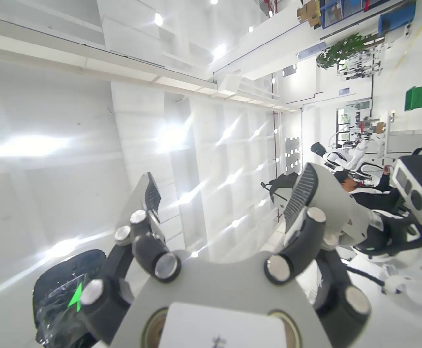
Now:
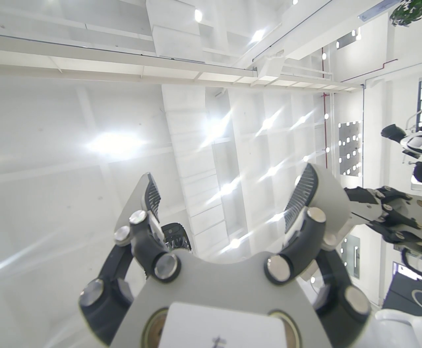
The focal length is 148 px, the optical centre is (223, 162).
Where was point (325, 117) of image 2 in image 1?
[275, 132]
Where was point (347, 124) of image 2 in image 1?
[291, 139]
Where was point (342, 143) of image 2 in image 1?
[287, 154]
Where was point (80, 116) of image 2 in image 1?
out of view
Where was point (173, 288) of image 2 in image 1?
on the gripper
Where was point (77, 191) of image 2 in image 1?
out of view
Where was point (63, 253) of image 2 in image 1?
out of view
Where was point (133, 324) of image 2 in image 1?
on the gripper
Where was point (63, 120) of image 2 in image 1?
out of view
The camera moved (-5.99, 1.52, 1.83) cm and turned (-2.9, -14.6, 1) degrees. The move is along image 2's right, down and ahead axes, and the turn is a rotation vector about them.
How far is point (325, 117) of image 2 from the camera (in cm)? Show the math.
In image 1: (275, 132)
Lens distortion: small
Without the rotation = (275, 132) rotated by (2.9, 14.6, -1) degrees = (323, 118)
Disparity in x = 323 - 325 = -2 px, too small to triangulate
Depth ≈ 546.5 cm
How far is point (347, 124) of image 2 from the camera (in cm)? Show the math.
In image 1: (291, 139)
Lens distortion: small
Without the rotation = (291, 139) rotated by (2.9, 14.6, -1) degrees = (345, 125)
Disparity in x = 345 - 347 = -2 px, too small to triangulate
Depth ≈ 534.6 cm
